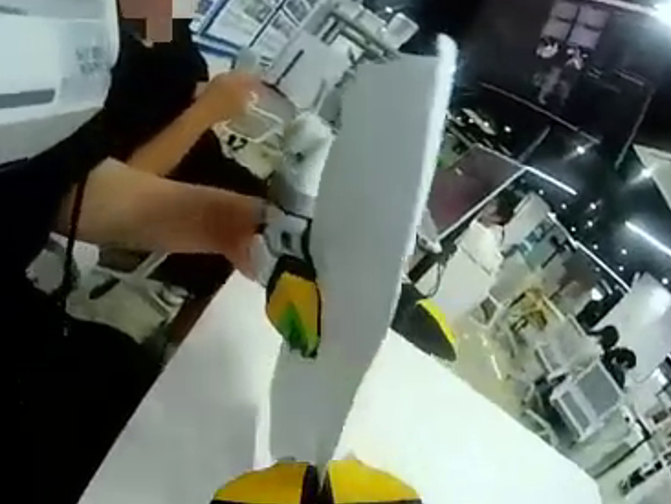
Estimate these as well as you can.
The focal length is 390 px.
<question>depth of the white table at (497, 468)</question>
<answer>1.8 ft.</answer>
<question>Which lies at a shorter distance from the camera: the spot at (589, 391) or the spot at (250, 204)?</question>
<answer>The spot at (250, 204).</answer>
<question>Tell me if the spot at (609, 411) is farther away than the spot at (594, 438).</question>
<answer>No.</answer>
